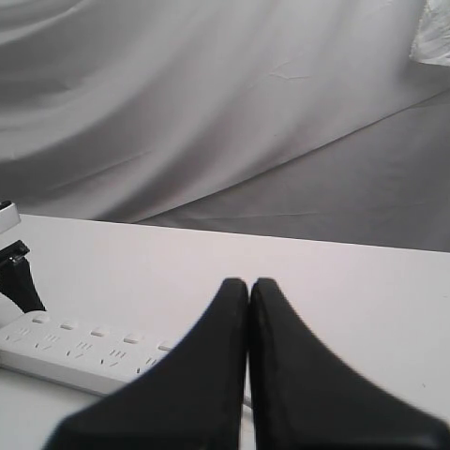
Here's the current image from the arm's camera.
To bring the tool in line with the power strip located at x=56, y=352, nudge it left.
The remaining forward travel before the fingers are even with the power strip located at x=56, y=352 is 28.4 centimetres.
To line up on the power strip located at x=56, y=352, the camera view shows the gripper should go down.
